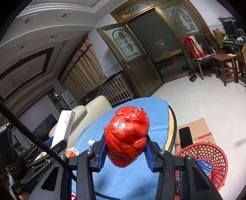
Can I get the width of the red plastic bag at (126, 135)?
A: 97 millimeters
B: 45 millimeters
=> B: 45 millimeters
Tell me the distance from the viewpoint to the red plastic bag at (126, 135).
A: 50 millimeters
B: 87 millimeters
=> B: 87 millimeters
